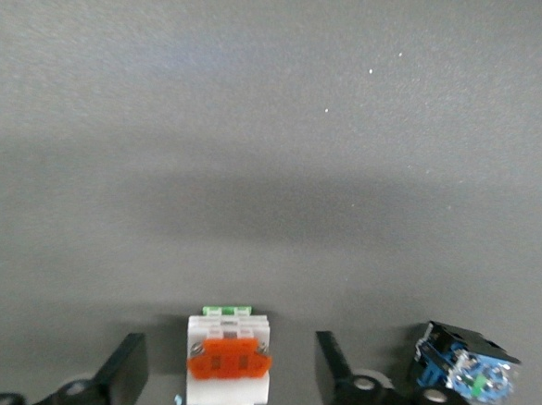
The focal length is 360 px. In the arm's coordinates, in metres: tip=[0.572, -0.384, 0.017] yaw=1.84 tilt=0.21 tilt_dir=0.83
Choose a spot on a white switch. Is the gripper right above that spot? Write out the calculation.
White switch: pixel (229, 362)
Going straight down, the gripper lands at: (231, 361)
Error right in the image ~ -0.001 m
Error up in the image ~ 0.008 m
Image right, in the arm's axes = (cos(yaw), sin(yaw)) = (cos(1.84), sin(1.84)) = (-0.266, 0.964)
Image up, in the arm's axes = (-sin(yaw), cos(yaw)) = (-0.964, -0.266)
Move = error right * image right + error up * image up = -0.001 * (-0.266, 0.964) + 0.008 * (-0.964, -0.266) = (-0.007, -0.003) m
Goal = tip + move = (0.572, -0.384) + (-0.007, -0.003) = (0.565, -0.387) m
Length of the move = sqrt((-0.007)**2 + (-0.003)**2) = 0.008 m
Lined up (within 0.02 m)? 0.008 < 0.02, so yes
